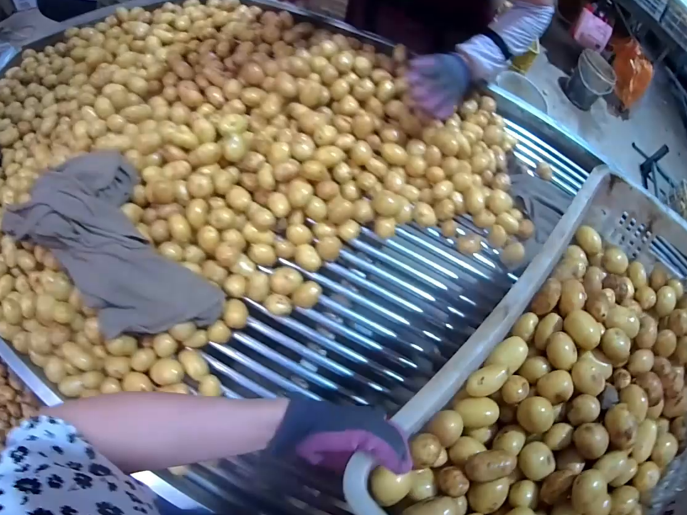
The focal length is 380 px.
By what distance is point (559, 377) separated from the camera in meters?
0.354

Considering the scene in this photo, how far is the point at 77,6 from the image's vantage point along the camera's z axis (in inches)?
32.47

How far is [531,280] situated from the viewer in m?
0.358

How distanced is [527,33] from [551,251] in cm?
51.2

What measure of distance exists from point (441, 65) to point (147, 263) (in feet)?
1.928

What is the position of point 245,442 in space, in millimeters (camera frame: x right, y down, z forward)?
(-74, 154, 281)

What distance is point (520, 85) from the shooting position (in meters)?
1.656

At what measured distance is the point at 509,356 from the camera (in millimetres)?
375

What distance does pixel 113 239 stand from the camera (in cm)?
45.9

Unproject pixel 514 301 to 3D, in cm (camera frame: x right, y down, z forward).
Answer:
(16.8, 4.2, 34.2)

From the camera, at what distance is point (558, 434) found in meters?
0.322

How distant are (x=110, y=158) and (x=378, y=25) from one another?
632mm

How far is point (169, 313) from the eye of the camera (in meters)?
0.463

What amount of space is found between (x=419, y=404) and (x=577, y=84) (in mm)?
3100

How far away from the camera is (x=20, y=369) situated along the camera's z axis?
42.3 centimetres

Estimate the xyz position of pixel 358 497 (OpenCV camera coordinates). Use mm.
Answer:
(22, 184, 253)

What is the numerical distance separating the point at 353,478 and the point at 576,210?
37.6cm
